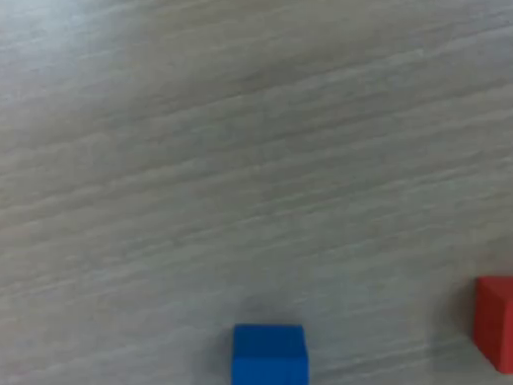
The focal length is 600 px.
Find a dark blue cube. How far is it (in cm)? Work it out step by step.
Position in the image: (271, 369)
Edge pixels: (232, 376), (308, 376)
Span in pixels = 308 − 232 = 76 px
Actual span ≈ 2.5 cm
Depth = focal length × actual span / span in pixels = 600 × 2.5 / 76 = 19.7 cm
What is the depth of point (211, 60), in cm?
20.1
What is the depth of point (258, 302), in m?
0.220
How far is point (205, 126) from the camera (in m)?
0.206
